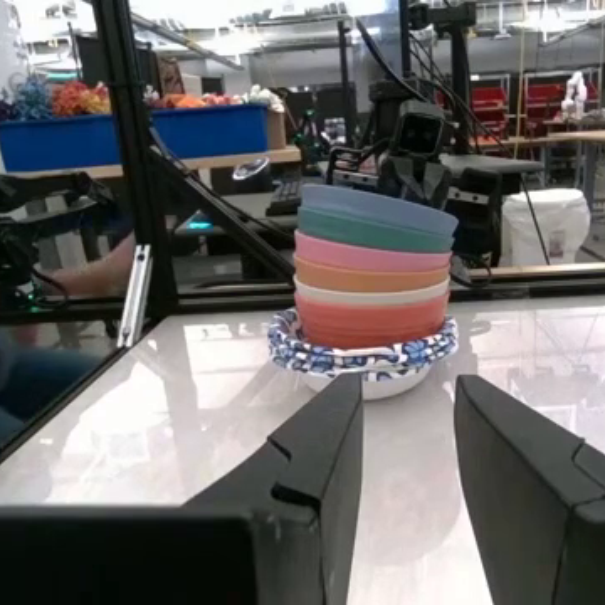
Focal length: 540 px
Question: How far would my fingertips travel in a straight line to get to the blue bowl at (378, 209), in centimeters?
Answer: 38.3 cm

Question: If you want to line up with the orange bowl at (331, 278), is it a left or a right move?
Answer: left

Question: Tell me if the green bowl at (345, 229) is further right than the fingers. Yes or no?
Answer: no

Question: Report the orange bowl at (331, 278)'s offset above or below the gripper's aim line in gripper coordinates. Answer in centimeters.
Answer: down 9.5 cm

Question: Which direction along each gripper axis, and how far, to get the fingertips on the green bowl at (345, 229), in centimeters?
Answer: left 1.9 cm, down 5.0 cm, forward 37.9 cm

